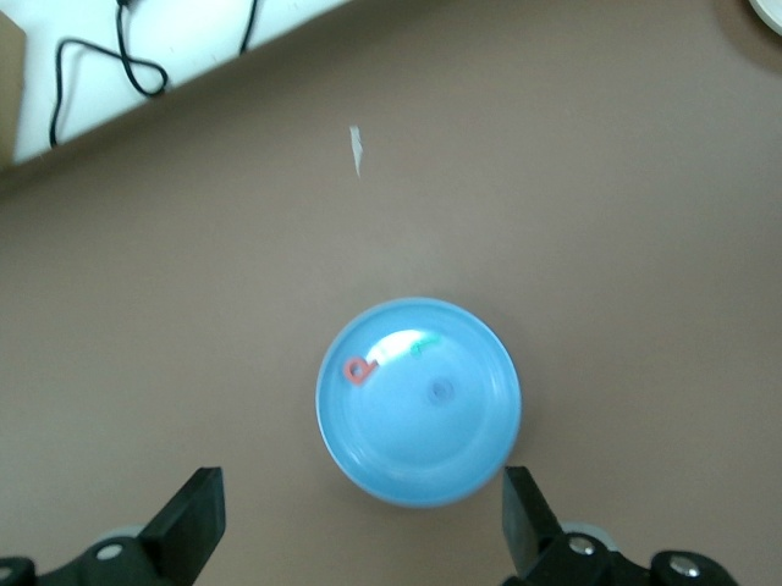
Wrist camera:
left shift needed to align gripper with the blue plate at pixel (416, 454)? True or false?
false

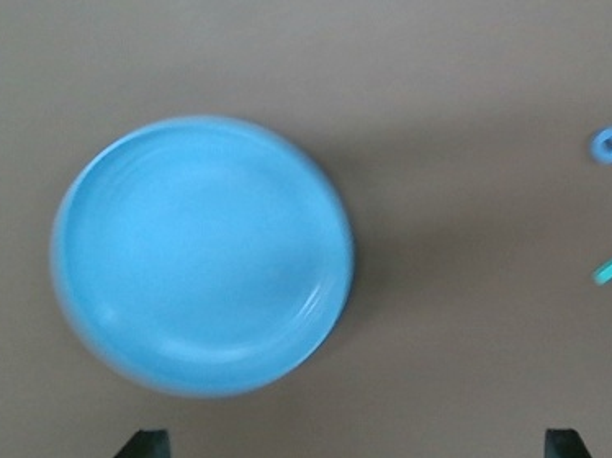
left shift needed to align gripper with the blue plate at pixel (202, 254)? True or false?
true

